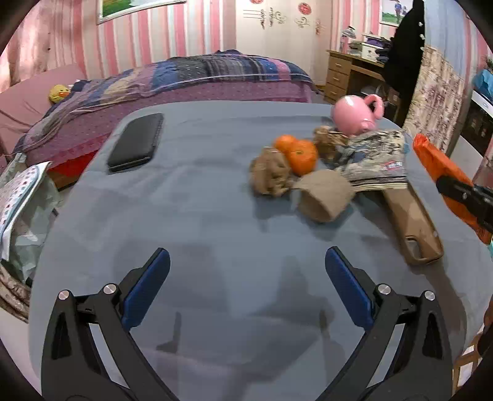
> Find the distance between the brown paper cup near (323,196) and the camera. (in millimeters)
163 millimeters
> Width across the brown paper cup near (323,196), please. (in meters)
0.050 meters
